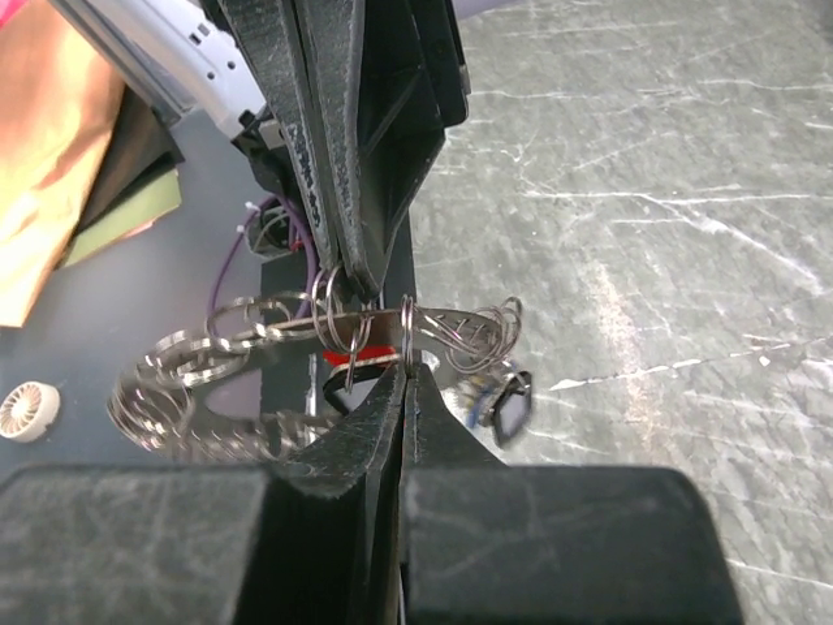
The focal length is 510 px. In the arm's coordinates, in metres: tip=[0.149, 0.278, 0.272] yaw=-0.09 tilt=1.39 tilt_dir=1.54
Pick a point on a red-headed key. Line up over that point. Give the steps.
Red-headed key: pixel (371, 353)
Where the gripper would land: (524, 506)
Gap right in the image ≈ -0.008 m
Gap up in the image ≈ 0.004 m
Image right, in the arm's axes = (cos(yaw), sin(yaw)) = (cos(-0.09), sin(-0.09)) = (0.996, -0.090)
Image up, in the arm's axes = (-sin(yaw), cos(yaw)) = (0.090, 0.996)
Move = gap right × image right + gap up × image up = -0.008 × (0.996, -0.090) + 0.004 × (0.090, 0.996) = (-0.008, 0.005) m
Goal = tip + move = (0.149, 0.278) + (-0.008, 0.005) = (0.141, 0.283) m
Distance to move = √((-0.008)² + 0.005²) = 0.009 m
Lined up to begin with (within 0.02 m)? 0.009 < 0.02, so yes
